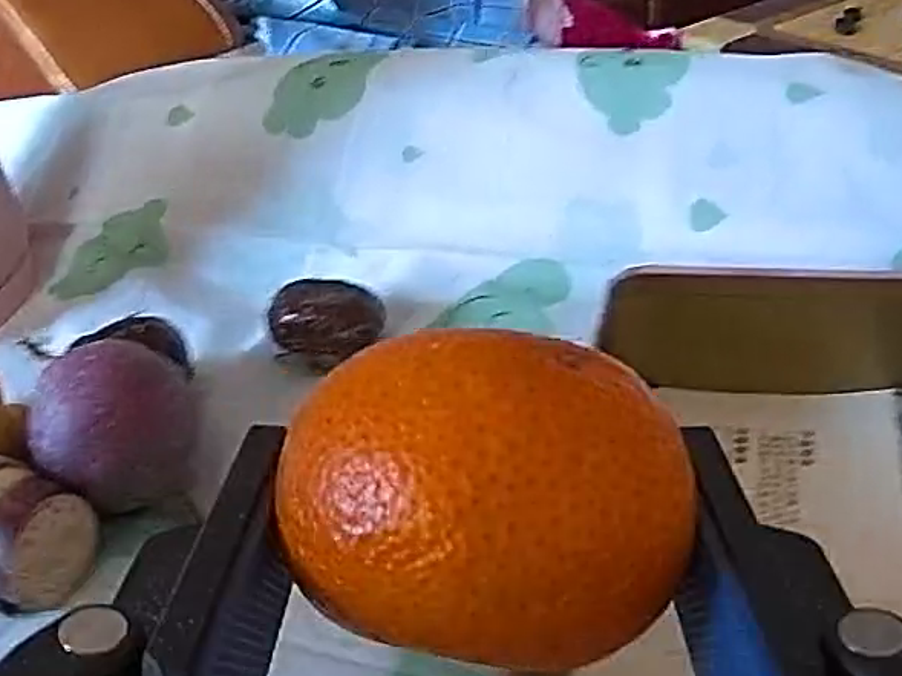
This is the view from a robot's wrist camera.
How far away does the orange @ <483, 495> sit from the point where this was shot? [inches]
3.5 inches

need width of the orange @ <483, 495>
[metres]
0.044 metres

